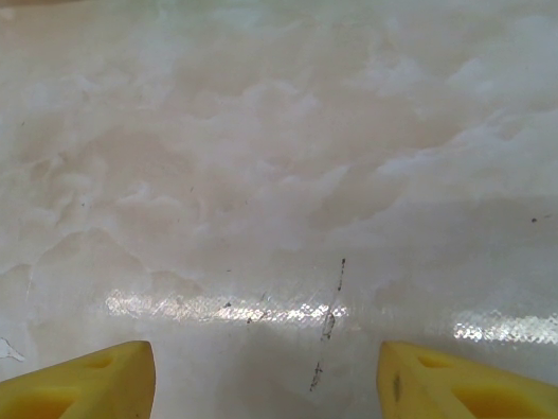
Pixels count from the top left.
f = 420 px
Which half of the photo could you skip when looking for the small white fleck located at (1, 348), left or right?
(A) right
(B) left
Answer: A
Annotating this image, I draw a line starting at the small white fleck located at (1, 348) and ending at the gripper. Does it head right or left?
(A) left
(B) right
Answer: B
